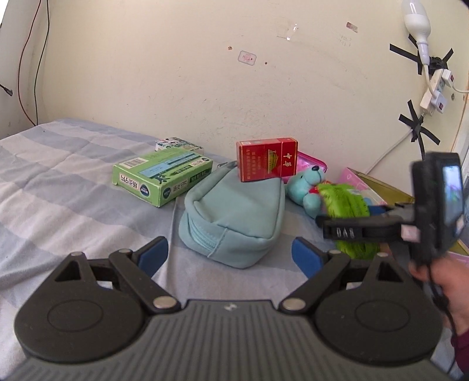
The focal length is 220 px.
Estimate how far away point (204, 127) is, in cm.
43.9
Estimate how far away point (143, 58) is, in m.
0.366
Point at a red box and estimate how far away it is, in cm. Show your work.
Position in the image: (263, 159)
Edges: (266, 139), (269, 178)
Apparent size = √((269 − 266)² + (178 − 139)²) = 39 px
Real size ≈ 5.7 cm
Distance from the camera = focal length × real size ÷ apparent size = 220 × 5.7 ÷ 39 = 32.2 cm
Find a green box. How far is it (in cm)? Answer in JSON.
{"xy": [158, 176], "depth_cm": 23.6}
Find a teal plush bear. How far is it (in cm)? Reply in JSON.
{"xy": [302, 191], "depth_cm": 32.8}
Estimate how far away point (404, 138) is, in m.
0.441
